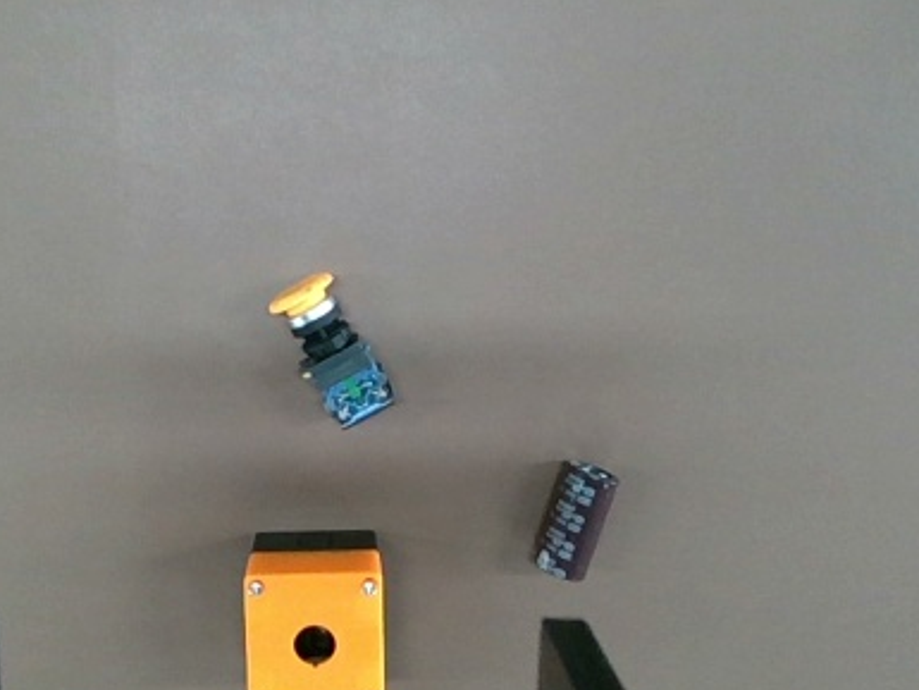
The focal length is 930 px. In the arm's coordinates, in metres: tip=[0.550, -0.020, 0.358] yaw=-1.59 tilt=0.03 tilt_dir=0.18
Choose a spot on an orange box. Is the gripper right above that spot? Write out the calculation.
Orange box: at (313, 586)
Where the gripper would land: (315, 359)
Error right in the image ≈ -0.003 m
Error up in the image ≈ -0.114 m
Image right, in the arm's axes = (cos(yaw), sin(yaw)) = (cos(-1.59), sin(-1.59)) = (-0.019, -1.000)
Image up, in the arm's axes = (-sin(yaw), cos(yaw)) = (1.000, -0.019)
Move = error right · image right + error up · image up = -0.003 · (-0.019, -1.000) + (-0.114) · (1.000, -0.019) = (-0.114, 0.005) m
New position = tip + move = (0.550, -0.020) + (-0.114, 0.005) = (0.436, -0.015) m
Distance to move = √((-0.114)² + 0.005²) = 0.114 m
Lined up (within 0.02 m)? 0.114 ≥ 0.02, so no
